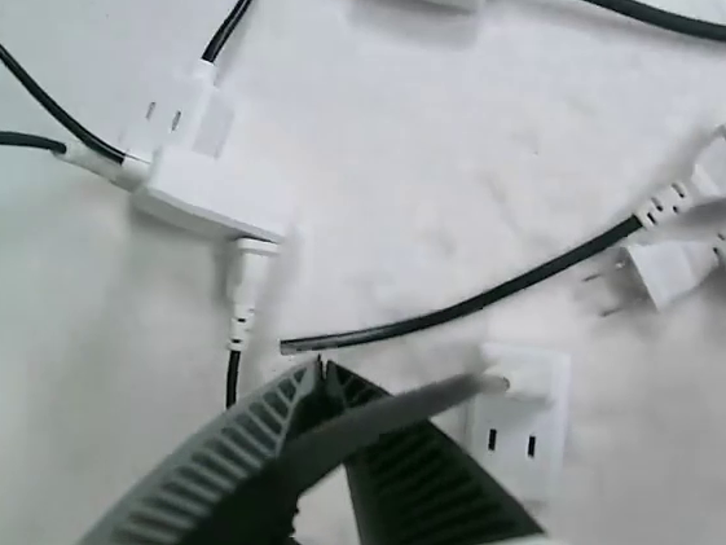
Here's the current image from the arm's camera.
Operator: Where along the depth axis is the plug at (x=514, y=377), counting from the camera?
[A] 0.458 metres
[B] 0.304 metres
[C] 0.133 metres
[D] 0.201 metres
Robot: D
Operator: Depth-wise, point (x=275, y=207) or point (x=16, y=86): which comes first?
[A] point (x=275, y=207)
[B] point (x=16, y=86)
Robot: A
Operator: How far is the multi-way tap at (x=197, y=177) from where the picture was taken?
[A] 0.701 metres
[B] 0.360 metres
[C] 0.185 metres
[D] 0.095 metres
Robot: C
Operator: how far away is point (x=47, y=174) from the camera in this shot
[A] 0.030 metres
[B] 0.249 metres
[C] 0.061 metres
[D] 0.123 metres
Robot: B
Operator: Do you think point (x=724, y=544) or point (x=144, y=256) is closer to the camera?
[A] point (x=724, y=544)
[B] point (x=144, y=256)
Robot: A
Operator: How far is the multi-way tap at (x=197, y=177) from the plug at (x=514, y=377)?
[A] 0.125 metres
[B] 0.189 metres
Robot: A
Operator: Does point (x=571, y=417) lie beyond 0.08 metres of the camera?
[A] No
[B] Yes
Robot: B
